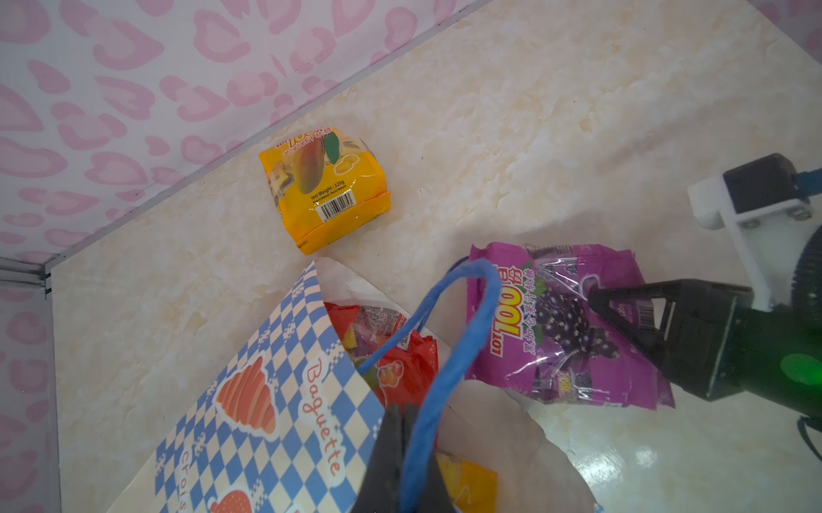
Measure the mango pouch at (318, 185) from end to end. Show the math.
Physical size: about 13.1 cm
Endpoints: (277, 208), (373, 156)
Size in pixels = sqrt((373 - 277)^2 + (208 - 156)^2) = 109 px
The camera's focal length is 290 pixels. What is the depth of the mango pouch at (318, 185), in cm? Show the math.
Depth = focal length * physical size / size in pixels = 290 * 13.1 / 109 = 34.9 cm
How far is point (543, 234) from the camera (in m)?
0.349
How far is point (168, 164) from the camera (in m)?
0.483
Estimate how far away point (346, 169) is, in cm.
34.3
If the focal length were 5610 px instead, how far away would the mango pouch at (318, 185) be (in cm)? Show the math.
Depth = focal length * physical size / size in pixels = 5610 * 13.1 / 109 = 674.2 cm
